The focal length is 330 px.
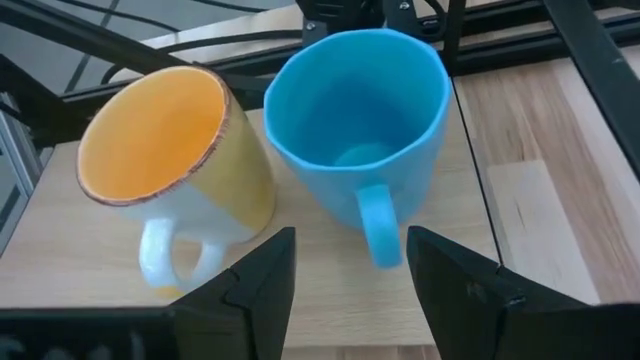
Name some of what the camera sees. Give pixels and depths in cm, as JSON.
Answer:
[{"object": "light blue mug", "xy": [357, 126], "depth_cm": 22.3}, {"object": "orange mug", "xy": [171, 164], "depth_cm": 21.8}]

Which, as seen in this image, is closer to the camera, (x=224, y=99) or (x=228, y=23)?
(x=224, y=99)

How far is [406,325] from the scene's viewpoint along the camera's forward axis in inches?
7.60

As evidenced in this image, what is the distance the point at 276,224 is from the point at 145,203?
105 mm

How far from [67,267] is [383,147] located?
271 mm

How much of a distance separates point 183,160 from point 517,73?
308mm

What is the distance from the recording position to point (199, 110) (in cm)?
20.5

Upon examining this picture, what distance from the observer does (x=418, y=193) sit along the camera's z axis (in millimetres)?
181

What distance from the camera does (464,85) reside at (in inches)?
12.35

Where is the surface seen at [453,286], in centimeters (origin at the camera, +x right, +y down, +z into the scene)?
(3.1, 2.5, 7.6)

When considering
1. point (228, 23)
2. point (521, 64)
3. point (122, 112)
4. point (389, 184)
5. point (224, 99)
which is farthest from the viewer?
point (228, 23)

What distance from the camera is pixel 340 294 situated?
213mm

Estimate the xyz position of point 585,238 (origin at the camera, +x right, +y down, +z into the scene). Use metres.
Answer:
(0.189, 0.041, 0.229)

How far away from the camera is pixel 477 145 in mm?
282

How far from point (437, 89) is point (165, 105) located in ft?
0.529

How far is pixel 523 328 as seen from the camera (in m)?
0.054

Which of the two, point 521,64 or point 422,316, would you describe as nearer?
point 422,316

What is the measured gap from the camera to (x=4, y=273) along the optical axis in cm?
27.4
